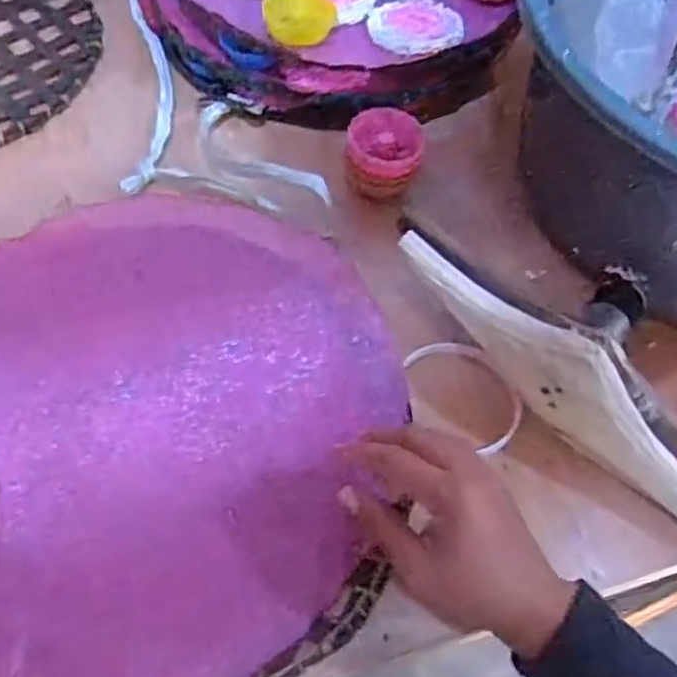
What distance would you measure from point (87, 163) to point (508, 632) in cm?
47.3

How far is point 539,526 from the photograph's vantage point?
1.563 feet

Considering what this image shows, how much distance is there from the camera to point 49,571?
416 millimetres

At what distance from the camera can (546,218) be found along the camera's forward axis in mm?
588

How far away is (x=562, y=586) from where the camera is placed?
381 mm

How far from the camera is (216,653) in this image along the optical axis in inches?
16.03

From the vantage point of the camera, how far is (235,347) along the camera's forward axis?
50.5cm

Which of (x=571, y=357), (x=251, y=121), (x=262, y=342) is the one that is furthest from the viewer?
(x=251, y=121)

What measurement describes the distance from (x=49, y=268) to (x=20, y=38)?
0.301 metres

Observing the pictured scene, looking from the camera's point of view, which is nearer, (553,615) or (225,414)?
(553,615)

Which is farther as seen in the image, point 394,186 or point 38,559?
point 394,186

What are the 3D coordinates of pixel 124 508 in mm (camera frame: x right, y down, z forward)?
(-135, 106, 444)

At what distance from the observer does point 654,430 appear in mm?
476

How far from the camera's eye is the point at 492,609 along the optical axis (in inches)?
14.76

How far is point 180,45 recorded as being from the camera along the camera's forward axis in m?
0.639

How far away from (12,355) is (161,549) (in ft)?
0.571

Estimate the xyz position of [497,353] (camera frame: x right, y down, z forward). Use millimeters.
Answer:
(103, 10, 482)

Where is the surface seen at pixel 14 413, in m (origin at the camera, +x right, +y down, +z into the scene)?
(-0.216, 0.050, 0.464)

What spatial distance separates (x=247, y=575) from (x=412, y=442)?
130 mm

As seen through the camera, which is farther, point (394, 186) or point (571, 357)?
point (394, 186)

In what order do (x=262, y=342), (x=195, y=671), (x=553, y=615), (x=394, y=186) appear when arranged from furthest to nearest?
(x=394, y=186), (x=262, y=342), (x=195, y=671), (x=553, y=615)

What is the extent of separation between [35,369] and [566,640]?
0.367m

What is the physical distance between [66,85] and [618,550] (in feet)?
1.922
